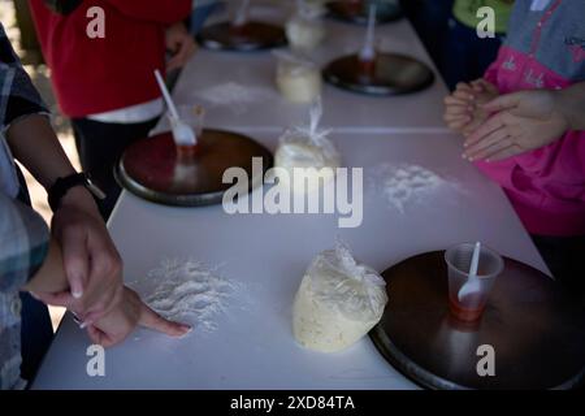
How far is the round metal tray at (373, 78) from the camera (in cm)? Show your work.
Edges: (322, 73), (434, 73)
Actual size across the view ≈ 34.6 cm
Size in pixels = 434 − 322 = 112 px
Focal length ≈ 570 px
Distance = focal length × actual size / size in pixels = 570 × 34.6 / 112 = 176.1 cm
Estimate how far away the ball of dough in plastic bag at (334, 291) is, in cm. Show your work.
Edges: (339, 243), (339, 351)
Actual size across the view ≈ 15.6 cm
Size in pixels = 351 − 243 = 108 px
Distance = focal length × actual size / size in pixels = 570 × 15.6 / 108 = 82.3 cm
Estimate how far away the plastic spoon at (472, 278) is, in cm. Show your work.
Edges: (480, 243), (460, 301)
Actual size across the view ≈ 9.2 cm
Size in pixels = √((480 − 460)² + (301 − 243)²) = 61 px
Distance = focal length × actual size / size in pixels = 570 × 9.2 / 61 = 86.0 cm
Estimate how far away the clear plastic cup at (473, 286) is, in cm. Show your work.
Edges: (472, 242), (472, 321)
Actual size across the view ≈ 12.0 cm
Size in pixels = 321 − 242 = 79 px
Distance = focal length × actual size / size in pixels = 570 × 12.0 / 79 = 86.6 cm
